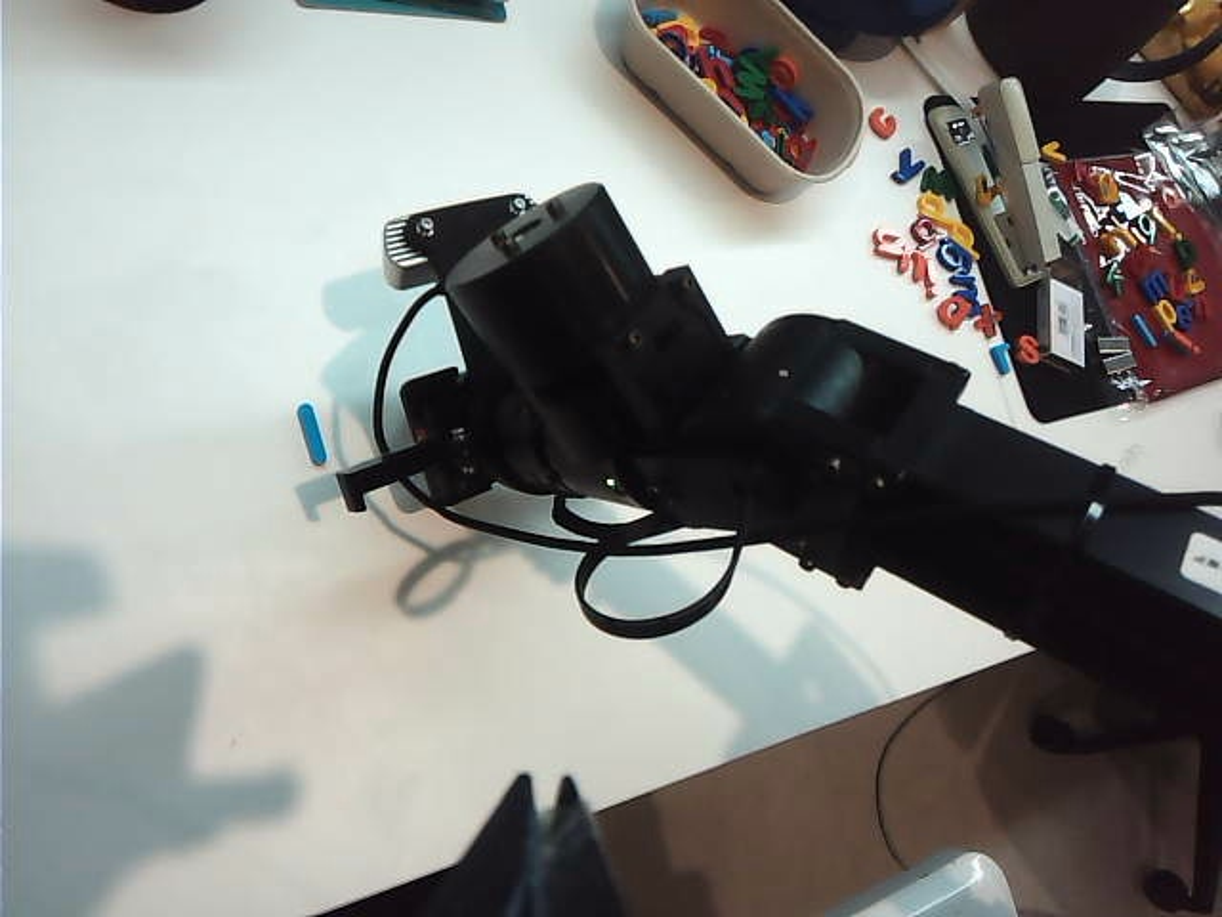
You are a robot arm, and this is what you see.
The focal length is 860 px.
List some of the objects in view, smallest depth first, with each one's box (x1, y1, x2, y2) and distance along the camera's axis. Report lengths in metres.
- beige plastic container: [622, 0, 865, 199]; 0.615 m
- stapler: [926, 78, 1075, 287]; 0.685 m
- small white box: [1037, 277, 1086, 367]; 0.695 m

